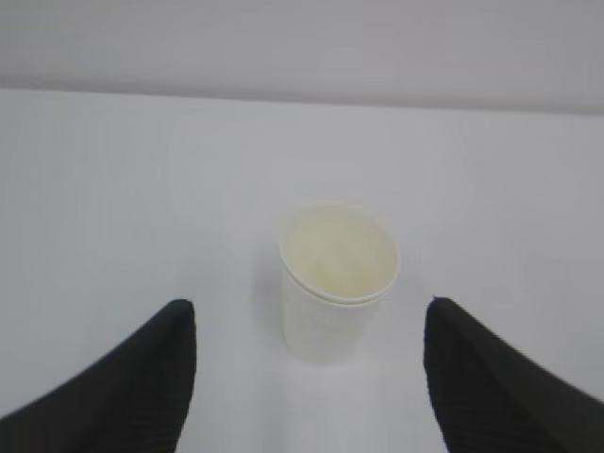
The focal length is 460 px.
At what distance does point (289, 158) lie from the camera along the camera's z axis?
1.484ft

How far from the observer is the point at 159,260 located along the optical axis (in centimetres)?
34.8

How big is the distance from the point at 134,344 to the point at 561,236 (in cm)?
40.7

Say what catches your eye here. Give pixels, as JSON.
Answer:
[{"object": "paper cup", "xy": [335, 282]}]

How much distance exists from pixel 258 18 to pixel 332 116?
0.126m

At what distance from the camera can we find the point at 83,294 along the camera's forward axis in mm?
320

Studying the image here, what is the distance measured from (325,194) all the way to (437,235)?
0.103m

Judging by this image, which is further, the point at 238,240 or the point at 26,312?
the point at 238,240

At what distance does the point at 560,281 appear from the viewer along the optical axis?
1.212 feet

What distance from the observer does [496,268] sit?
0.373 meters

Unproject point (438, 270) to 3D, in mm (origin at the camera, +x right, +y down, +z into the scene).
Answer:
(107, 46, 366)

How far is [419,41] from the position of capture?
20.00 inches

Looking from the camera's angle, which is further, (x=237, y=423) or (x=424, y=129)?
(x=424, y=129)

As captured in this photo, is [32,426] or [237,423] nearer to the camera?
[32,426]

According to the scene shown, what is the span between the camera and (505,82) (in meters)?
0.554

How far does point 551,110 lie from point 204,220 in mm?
463

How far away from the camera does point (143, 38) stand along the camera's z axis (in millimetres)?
487

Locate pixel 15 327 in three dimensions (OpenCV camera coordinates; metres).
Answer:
(-0.182, 0.074, 0.298)
